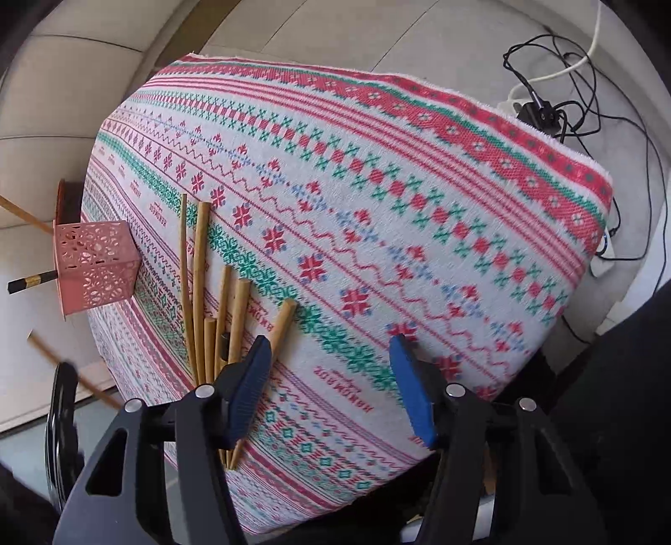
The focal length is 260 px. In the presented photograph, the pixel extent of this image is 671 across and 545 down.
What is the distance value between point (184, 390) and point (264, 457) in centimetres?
11.2

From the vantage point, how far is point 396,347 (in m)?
0.113

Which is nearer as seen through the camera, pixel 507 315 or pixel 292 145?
pixel 507 315

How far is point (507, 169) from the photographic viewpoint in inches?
3.50

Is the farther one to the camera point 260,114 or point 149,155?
point 149,155

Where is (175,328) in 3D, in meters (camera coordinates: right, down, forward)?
(-0.146, 0.048, 0.207)

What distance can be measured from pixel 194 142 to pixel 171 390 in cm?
26.7

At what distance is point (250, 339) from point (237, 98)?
0.167 metres

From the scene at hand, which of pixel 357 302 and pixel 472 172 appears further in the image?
pixel 357 302

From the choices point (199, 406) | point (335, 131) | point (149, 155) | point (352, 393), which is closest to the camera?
point (199, 406)

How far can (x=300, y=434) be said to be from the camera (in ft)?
0.529

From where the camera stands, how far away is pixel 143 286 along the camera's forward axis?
22.9 cm

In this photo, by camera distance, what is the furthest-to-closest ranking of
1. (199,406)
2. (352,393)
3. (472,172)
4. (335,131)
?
(352,393) > (335,131) > (472,172) > (199,406)

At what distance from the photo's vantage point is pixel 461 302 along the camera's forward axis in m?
0.106

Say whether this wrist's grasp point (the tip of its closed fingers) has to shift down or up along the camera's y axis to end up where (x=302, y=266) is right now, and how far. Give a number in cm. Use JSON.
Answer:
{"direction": "up", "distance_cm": 4.2}

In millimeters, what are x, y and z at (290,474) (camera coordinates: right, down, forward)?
(-36, 175, 179)

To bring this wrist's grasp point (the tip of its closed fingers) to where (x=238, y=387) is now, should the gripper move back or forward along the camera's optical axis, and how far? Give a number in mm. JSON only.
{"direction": "back", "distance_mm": 48}

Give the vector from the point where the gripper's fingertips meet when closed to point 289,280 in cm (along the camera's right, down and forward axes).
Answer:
(-2.4, -3.5, 1.4)

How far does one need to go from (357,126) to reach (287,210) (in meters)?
0.058

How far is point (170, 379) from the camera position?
0.779 feet

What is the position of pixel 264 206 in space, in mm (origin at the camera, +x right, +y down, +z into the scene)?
(-39, -41, 142)

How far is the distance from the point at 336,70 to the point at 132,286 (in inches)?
11.75

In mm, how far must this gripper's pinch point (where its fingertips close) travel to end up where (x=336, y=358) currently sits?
12

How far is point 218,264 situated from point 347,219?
0.322 feet

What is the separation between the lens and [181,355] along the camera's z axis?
21.2cm

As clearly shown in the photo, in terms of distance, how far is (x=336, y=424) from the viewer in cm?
14.7

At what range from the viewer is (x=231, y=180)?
15.0 cm
